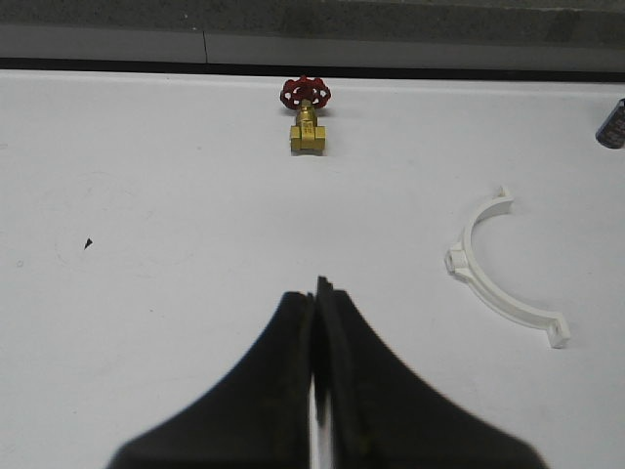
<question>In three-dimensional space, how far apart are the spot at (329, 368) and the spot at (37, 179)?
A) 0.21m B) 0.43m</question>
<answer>B) 0.43m</answer>
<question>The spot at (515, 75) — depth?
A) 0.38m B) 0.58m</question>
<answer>B) 0.58m</answer>
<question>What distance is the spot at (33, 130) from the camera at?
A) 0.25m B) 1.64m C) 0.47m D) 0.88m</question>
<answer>C) 0.47m</answer>
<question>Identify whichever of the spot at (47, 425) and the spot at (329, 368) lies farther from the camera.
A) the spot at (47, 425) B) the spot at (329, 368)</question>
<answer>A) the spot at (47, 425)</answer>
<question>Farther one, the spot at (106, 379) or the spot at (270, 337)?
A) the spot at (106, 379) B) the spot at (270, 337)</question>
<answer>A) the spot at (106, 379)</answer>
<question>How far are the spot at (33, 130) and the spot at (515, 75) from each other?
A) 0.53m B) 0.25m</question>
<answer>A) 0.53m</answer>
